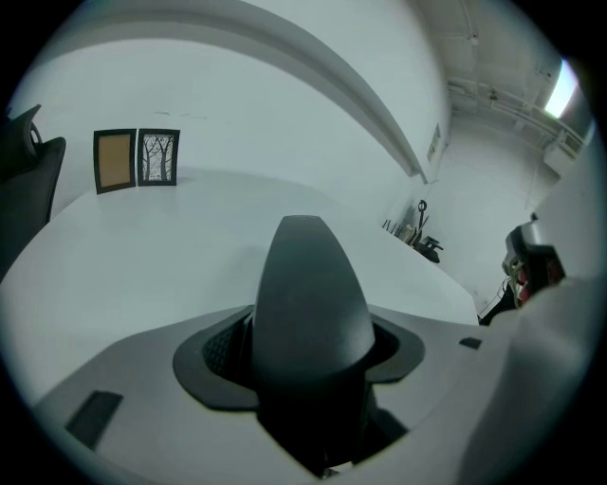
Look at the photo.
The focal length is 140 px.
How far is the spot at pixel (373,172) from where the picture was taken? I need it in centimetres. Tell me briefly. Close to 117.7 centimeters.
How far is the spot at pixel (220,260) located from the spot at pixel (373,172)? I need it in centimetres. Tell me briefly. About 140.6 centimeters apart.
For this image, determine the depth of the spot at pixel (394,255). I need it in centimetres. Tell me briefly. Roughly 38.6 centimeters.
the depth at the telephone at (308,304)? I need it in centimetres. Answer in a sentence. It's 8.0 centimeters away.
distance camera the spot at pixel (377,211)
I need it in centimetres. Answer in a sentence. That's 161.3 centimeters.
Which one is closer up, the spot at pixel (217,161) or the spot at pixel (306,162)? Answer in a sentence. The spot at pixel (217,161) is nearer.
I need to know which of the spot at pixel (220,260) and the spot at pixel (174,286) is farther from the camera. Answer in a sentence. The spot at pixel (220,260) is farther.
